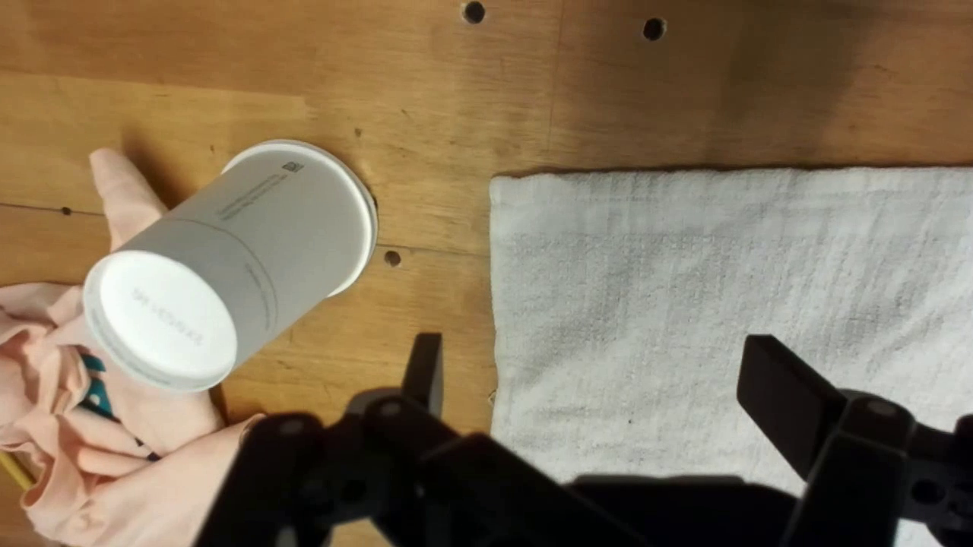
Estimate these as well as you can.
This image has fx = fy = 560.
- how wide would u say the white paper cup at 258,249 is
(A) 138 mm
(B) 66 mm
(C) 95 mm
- B
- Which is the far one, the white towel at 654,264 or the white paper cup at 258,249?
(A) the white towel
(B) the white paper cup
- A
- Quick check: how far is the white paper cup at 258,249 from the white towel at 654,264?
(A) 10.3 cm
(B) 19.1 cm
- B
